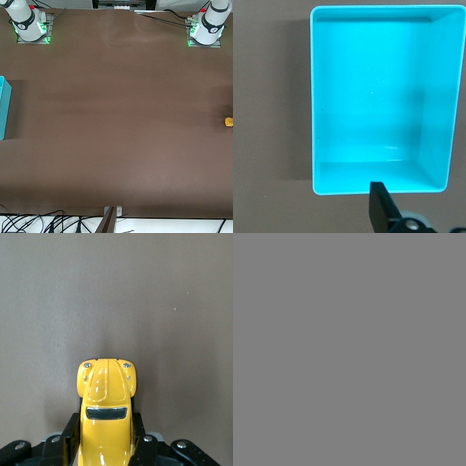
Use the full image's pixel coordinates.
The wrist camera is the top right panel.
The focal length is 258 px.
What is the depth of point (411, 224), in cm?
10.3
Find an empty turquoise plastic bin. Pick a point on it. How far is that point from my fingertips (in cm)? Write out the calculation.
Where the fingertips would meet: at (296, 187), depth ≈ 16.4 cm
Empty turquoise plastic bin: at (322, 93), depth ≈ 50.9 cm
Forward = object depth - fingertip depth = 50.9 - 16.4 = 34.5 cm
Right of the fingertips ≈ 2.8 cm
Down from the fingertips ≈ -6.1 cm
Total distance = sqrt(forward^2 + right^2 + down^2) = sqrt(34.5^2 + 2.8^2 + (-6.1)^2) = 35.1 cm
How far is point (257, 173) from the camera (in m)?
0.545
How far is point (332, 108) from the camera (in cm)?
51.7
